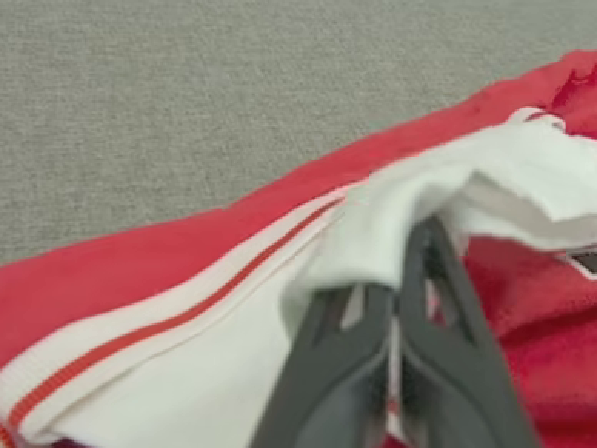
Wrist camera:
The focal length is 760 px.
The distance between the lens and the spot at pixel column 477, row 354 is 79 mm.
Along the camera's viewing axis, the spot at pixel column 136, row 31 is 293 mm out.
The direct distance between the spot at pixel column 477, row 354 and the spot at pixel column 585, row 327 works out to 83 mm.
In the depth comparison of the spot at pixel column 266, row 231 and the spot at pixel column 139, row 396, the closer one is the spot at pixel column 139, row 396.
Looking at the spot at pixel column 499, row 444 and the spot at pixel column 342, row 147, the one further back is the spot at pixel column 342, row 147.
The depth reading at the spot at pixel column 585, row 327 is 151 mm.
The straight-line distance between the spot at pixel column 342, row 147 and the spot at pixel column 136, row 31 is 107 mm.
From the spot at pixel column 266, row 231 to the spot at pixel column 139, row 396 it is 55 mm.
